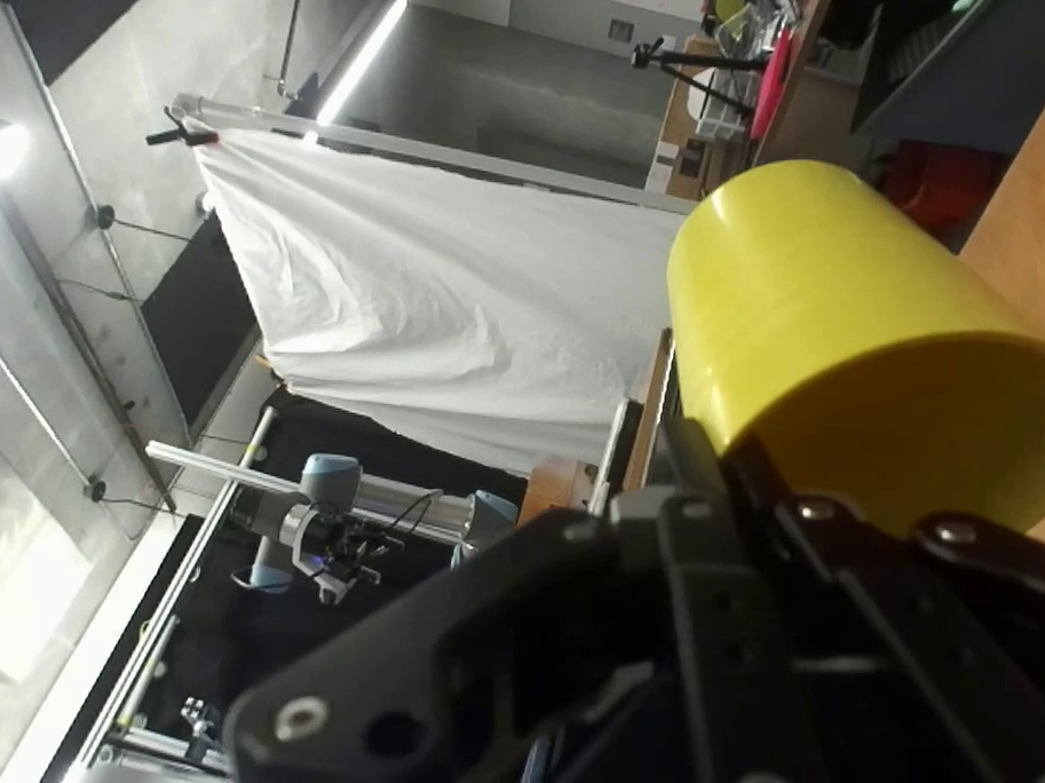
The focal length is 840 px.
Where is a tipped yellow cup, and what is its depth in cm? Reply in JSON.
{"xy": [840, 286], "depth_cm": 15.4}
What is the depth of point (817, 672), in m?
0.095
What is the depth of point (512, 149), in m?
6.815
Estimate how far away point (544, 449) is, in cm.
267.8
